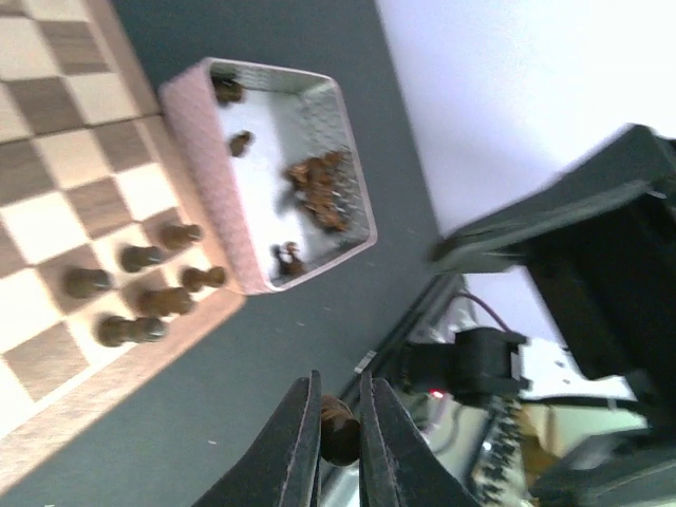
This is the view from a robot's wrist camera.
Q: How far off is the board at (95, 179) from whoever took this picture?
A: Roughly 0.230 m.
Q: I'm wondering whether the dark brown pawn at (82, 282) is less wide than 0.03 m.
A: Yes.
